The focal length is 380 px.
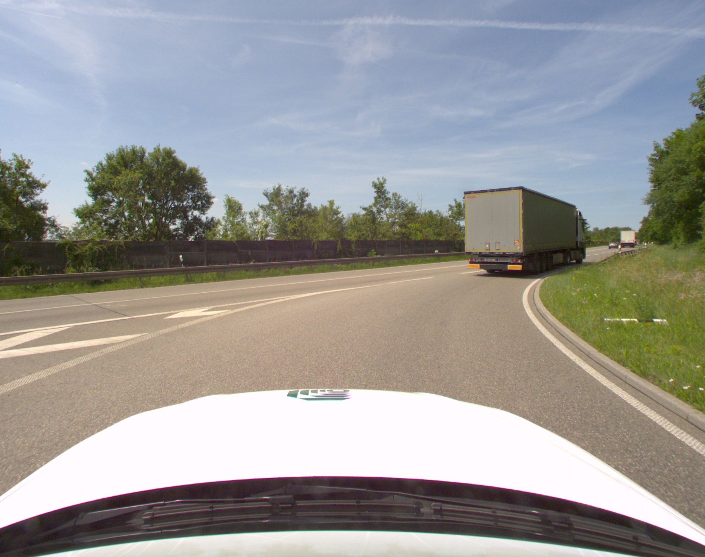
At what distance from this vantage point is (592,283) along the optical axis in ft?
45.2

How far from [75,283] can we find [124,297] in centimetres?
399

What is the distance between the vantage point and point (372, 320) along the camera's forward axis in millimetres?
8068

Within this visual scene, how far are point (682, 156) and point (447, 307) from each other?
1418 inches

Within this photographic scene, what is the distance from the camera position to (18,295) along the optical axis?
40.6ft

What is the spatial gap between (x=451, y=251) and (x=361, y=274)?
2129 cm

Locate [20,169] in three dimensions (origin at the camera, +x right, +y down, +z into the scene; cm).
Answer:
(-2112, -678, 2166)

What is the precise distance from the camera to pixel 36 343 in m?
5.93

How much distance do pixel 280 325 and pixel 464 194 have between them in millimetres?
13486

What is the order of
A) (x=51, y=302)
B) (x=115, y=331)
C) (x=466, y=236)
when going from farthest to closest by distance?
(x=466, y=236)
(x=51, y=302)
(x=115, y=331)

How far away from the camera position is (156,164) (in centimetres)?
2562

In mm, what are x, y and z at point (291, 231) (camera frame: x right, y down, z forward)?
(-4586, -3441, 27447)

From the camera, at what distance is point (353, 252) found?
28.2 meters

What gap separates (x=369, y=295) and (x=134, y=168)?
781 inches

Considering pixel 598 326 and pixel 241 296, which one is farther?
pixel 241 296

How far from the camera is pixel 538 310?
9365 millimetres

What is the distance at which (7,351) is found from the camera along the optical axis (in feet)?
17.8

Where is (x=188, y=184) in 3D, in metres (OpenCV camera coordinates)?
(-13.28, -7.42, 28.98)

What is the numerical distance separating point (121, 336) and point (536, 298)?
983cm

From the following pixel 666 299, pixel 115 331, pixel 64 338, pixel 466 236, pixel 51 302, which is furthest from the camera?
pixel 466 236

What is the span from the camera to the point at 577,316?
8.02 meters

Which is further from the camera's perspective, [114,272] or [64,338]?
[114,272]

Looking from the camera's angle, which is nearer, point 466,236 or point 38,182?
point 466,236
